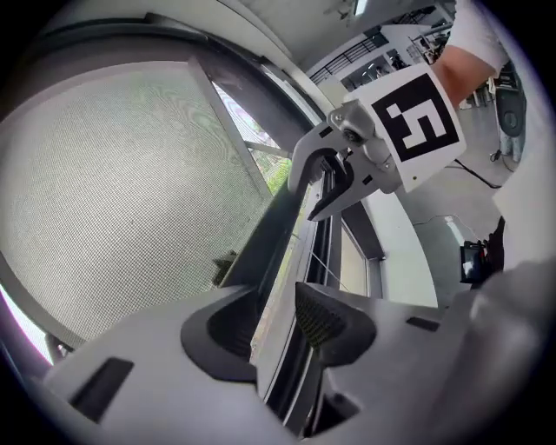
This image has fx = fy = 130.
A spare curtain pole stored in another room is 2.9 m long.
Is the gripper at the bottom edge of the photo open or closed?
Partly open
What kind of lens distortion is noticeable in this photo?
Wide-angle fisheye distortion
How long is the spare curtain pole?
The spare curtain pole is 2.9 m long.
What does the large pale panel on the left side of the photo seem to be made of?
Fine woven mesh
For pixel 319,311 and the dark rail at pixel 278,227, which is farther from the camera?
the dark rail at pixel 278,227
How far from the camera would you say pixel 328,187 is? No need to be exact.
about 37 centimeters
